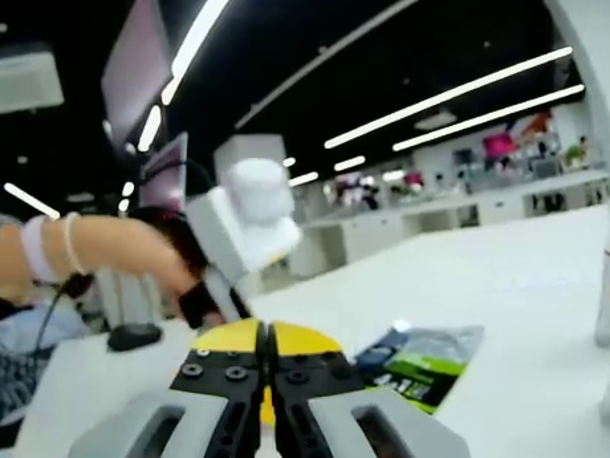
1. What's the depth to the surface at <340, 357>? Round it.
8 cm
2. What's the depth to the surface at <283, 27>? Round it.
222 cm
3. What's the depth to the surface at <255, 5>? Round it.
186 cm
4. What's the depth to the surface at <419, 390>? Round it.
19 cm
